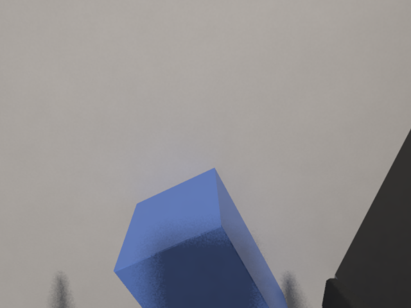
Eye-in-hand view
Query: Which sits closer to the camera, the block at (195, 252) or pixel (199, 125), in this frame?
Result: the block at (195, 252)
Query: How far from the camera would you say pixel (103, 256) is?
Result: about 13.1 centimetres
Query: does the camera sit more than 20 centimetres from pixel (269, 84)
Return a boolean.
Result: false
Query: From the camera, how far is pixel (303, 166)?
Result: about 11.7 centimetres
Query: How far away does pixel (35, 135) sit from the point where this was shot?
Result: about 11.1 centimetres
